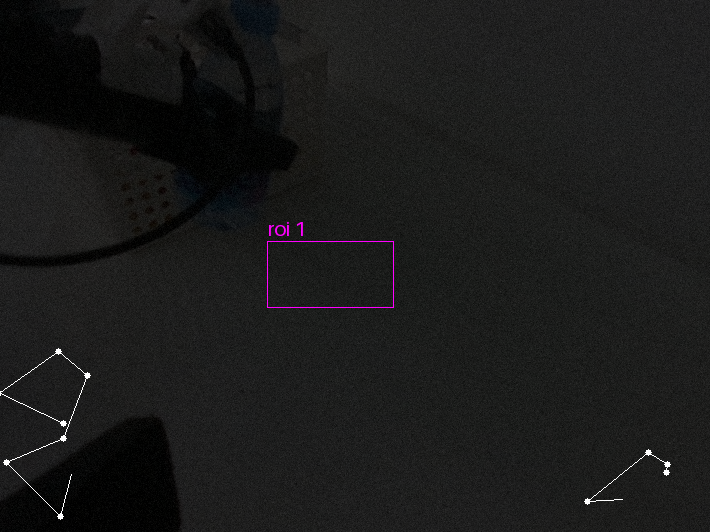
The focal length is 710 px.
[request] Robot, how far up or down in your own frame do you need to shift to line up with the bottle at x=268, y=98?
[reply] Up by 2.3 cm.
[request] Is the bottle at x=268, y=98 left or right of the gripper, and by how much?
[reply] Left by 11.0 cm.
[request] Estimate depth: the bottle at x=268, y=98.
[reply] 46.3 cm.
